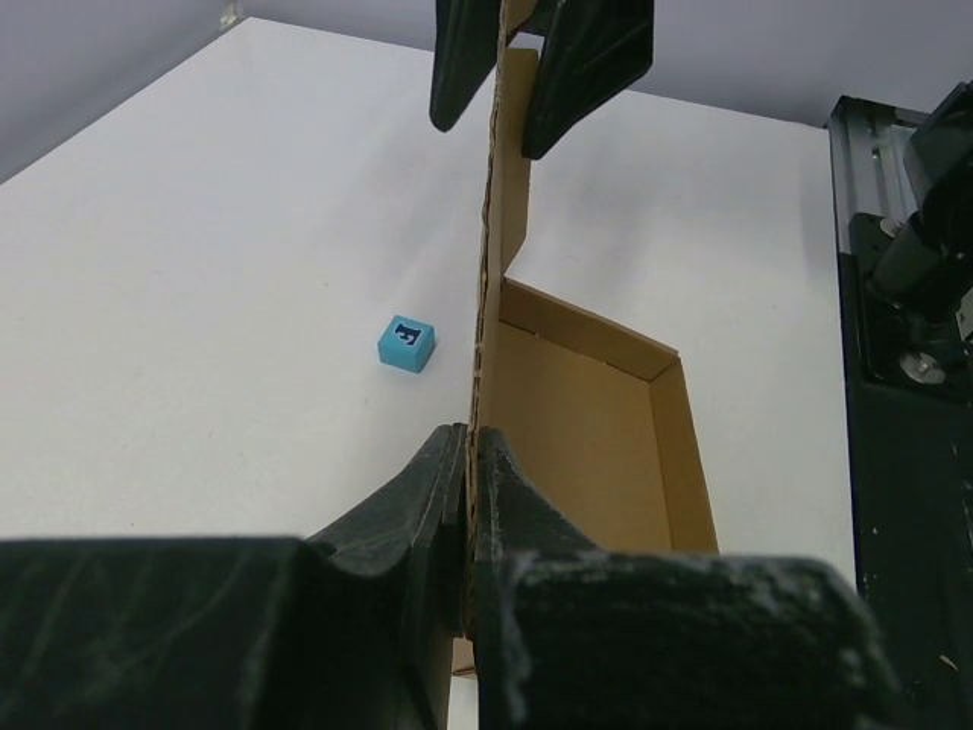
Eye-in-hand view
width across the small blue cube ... 3.5 centimetres
